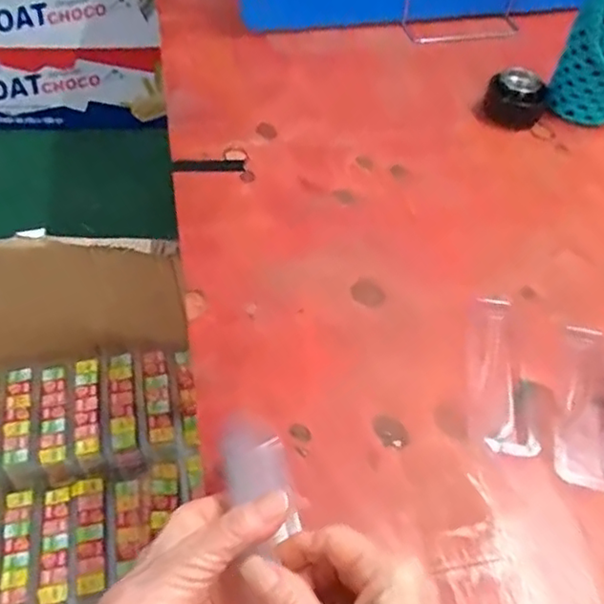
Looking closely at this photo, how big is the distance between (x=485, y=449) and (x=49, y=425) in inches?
18.97

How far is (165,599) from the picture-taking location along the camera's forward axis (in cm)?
28.6

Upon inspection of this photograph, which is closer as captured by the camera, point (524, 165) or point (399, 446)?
point (399, 446)

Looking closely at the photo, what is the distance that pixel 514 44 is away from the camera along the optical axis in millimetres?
790

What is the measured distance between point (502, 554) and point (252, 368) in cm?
20.7

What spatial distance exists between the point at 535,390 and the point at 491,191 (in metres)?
0.238

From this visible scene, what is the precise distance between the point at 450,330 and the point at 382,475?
0.440ft

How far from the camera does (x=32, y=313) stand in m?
0.710

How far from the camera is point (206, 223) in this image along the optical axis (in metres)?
0.551

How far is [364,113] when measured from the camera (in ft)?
2.252

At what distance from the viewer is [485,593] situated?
0.359 m

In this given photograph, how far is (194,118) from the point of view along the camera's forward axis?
2.069 ft

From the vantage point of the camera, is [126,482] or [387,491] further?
[126,482]

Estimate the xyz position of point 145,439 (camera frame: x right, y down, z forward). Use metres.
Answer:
(-0.170, 0.149, 0.670)

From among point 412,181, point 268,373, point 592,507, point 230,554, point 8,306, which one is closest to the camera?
point 230,554

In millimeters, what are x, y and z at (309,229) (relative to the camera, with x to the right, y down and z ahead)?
(6, -65, 554)

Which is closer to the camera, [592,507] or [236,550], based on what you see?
[236,550]

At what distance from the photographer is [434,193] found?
0.595 metres

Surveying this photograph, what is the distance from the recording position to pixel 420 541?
0.382 m

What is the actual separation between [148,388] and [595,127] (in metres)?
0.578

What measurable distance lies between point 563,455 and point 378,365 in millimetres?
138

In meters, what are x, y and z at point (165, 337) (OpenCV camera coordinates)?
(-0.170, 0.045, 0.767)

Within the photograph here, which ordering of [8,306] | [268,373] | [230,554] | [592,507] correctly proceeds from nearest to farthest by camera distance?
[230,554]
[592,507]
[268,373]
[8,306]
